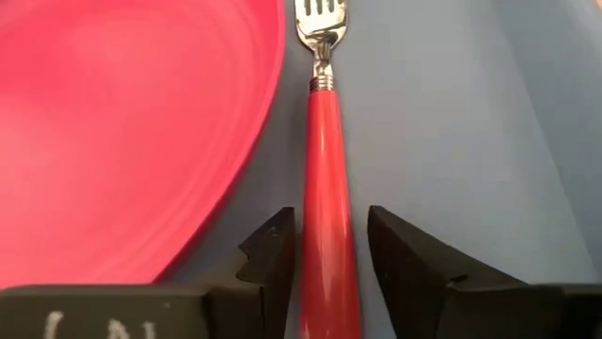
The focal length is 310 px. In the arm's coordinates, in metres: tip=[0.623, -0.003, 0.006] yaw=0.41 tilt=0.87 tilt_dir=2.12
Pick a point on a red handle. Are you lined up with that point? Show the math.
Red handle: at (324, 179)
Spot straight below the gripper: (331, 225)
Gap right in the picture ≈ -0.001 m
Gap up in the picture ≈ 0.011 m
Picture right, in the arm's axes = (cos(yaw), sin(yaw)) = (cos(0.41), sin(0.41)) = (0.917, 0.399)
Picture up, in the arm's axes = (-sin(yaw), cos(yaw)) = (-0.399, 0.917)
Move = gap right × picture right + gap up × picture up = -0.001 × (0.917, 0.399) + 0.011 × (-0.399, 0.917) = (-0.005, 0.010) m
Goal = tip + move = (0.623, -0.003) + (-0.005, 0.010) = (0.618, 0.007) m
Distance to move = √((-0.005)² + 0.010²) = 0.011 m
Lined up (within 0.02 m)? 0.011 < 0.02, so yes
